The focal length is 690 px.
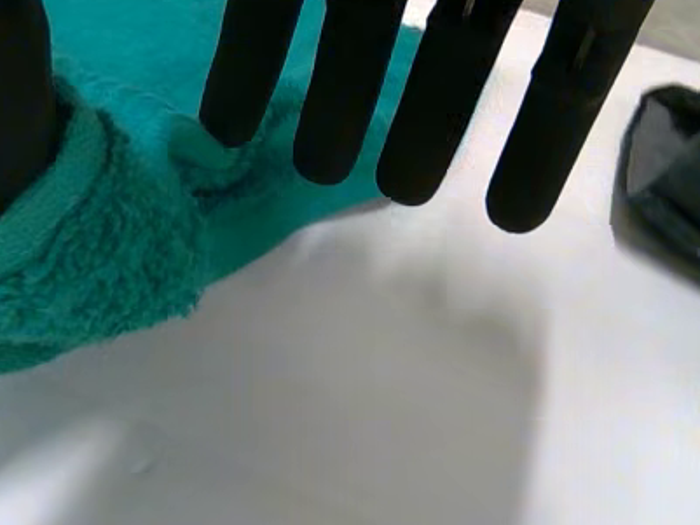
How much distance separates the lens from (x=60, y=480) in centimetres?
11.7

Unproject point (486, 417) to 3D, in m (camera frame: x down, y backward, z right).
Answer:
(0.036, -0.162, 0.031)

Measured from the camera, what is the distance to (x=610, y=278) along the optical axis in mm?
227

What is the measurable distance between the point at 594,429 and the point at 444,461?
0.044m

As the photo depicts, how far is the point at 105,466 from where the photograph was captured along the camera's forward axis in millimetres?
122

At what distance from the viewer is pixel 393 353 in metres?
0.170

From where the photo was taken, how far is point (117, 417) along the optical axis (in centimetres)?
13.0

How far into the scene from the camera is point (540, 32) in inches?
20.97

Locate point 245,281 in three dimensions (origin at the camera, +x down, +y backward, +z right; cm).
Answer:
(0.5, -17.3, -2.7)

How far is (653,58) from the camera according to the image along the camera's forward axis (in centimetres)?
55.7

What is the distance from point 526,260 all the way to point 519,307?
1.06 inches

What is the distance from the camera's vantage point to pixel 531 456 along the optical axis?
0.157 m

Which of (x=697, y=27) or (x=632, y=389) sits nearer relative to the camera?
(x=632, y=389)

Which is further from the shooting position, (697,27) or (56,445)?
(697,27)

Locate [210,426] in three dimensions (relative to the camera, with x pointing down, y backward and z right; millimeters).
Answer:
(33, -136, -28)

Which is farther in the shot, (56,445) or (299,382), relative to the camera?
(299,382)

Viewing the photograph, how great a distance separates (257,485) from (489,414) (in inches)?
2.40

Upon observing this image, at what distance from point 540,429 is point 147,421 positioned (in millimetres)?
90

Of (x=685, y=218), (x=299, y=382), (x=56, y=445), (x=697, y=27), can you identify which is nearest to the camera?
(x=56, y=445)

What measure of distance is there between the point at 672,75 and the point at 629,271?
0.352m

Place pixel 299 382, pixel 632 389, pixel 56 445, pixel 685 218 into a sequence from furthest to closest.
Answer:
pixel 685 218 → pixel 632 389 → pixel 299 382 → pixel 56 445

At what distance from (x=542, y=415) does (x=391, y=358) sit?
0.038 m

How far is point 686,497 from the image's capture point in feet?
0.527
